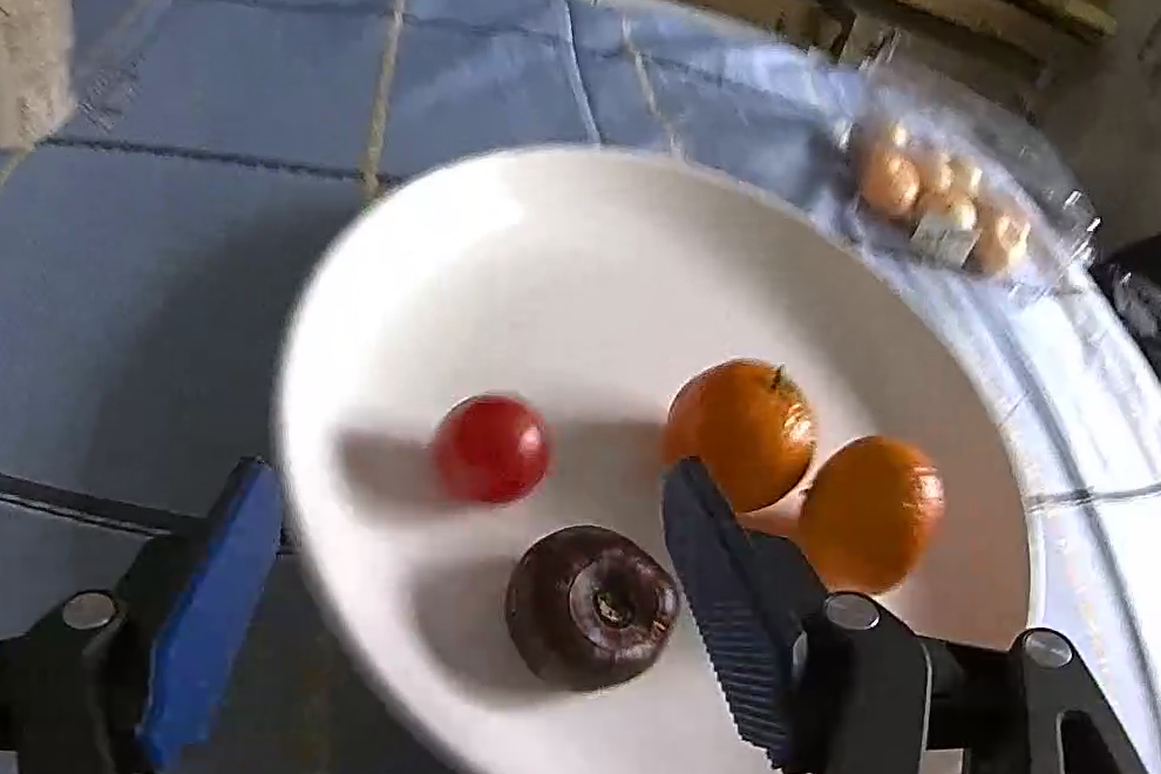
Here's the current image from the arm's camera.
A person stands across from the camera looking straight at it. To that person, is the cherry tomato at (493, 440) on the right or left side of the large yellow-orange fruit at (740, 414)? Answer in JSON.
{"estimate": "right"}
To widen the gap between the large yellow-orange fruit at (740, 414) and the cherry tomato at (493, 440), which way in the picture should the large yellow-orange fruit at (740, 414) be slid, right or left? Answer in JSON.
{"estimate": "right"}
